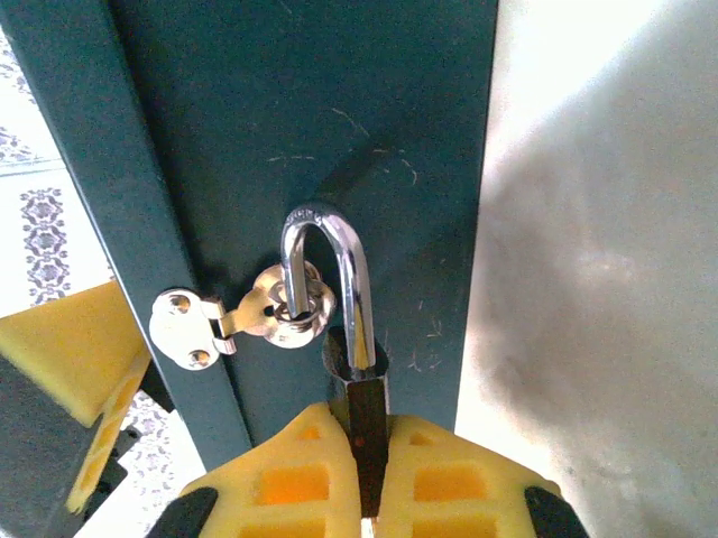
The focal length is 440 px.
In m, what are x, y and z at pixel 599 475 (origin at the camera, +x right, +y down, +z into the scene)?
(0.040, 0.034, 0.074)

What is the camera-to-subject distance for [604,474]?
72 millimetres

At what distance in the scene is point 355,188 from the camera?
9.3 centimetres

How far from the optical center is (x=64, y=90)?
71 mm

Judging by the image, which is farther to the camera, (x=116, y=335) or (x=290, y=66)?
(x=116, y=335)

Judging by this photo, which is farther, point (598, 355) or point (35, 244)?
point (35, 244)

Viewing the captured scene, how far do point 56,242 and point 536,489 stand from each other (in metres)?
0.935

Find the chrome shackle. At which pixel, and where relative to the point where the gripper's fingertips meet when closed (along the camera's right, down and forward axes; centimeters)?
(337, 241), offset (-0.5, -4.1, -1.3)

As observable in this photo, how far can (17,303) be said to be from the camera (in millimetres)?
766

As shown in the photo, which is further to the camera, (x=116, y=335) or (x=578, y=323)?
(x=116, y=335)

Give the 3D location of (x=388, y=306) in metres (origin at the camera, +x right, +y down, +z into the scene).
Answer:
(0.007, 0.008, 0.111)

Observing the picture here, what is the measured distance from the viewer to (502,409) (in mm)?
108

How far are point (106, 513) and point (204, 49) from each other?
882mm

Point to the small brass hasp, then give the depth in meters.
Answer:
(213, 325), 0.097 meters

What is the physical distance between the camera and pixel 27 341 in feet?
0.346

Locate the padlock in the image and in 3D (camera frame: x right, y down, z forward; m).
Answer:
(361, 392), at (0.000, 0.021, 0.079)

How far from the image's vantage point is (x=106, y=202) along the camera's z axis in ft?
0.266

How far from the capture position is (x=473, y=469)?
0.226ft

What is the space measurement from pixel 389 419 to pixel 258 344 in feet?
0.121

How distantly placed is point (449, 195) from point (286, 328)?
0.155 ft
